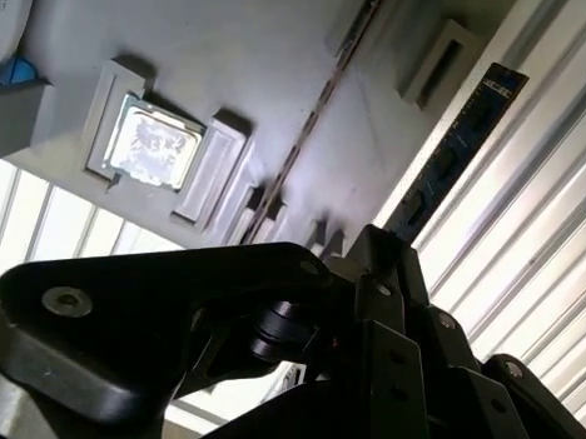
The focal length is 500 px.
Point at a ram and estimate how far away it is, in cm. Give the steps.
Position in the image: (461, 143)
Edges: (397, 234), (511, 70)
Span in the image = sqrt((511 - 397)**2 + (234 - 70)**2) = 200 px
True span ~ 5.6 cm
Depth = focal length * true span / span in the image = 500 * 5.6 / 200 = 14.0 cm
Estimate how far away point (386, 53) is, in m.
0.213
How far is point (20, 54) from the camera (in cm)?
21.1
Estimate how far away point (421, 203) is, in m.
0.148
